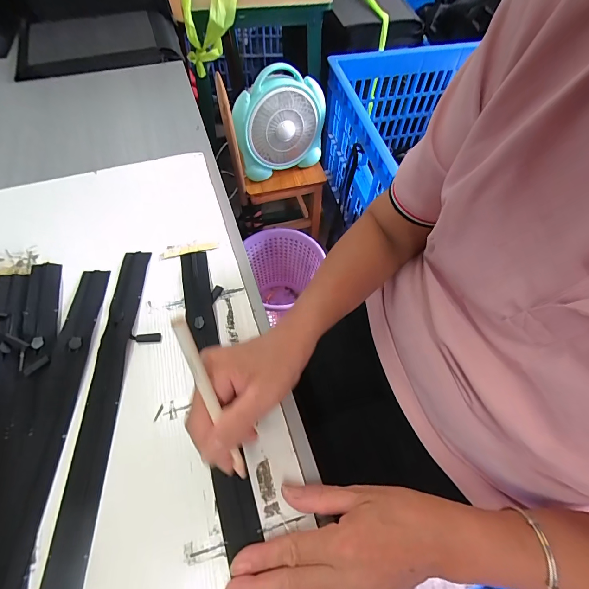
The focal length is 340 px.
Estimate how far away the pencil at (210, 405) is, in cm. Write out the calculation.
Opposite edges: (175, 317), (242, 478)
Actual size across the line of sight ≈ 12.3 cm
Size in pixels = √((242 − 175)² + (478 − 317)²) = 174 px
Distance from the camera = focal length × actual size ÷ size in pixels = 340 × 12.3 ÷ 174 = 24.0 cm
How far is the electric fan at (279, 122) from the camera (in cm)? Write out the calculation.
Opposite edges: (269, 65), (269, 178)
Actual size across the line of sight ≈ 28.9 cm
Size in pixels = 178 − 65 = 113 px
Distance from the camera = focal length × actual size ÷ size in pixels = 340 × 28.9 ÷ 113 = 87.0 cm
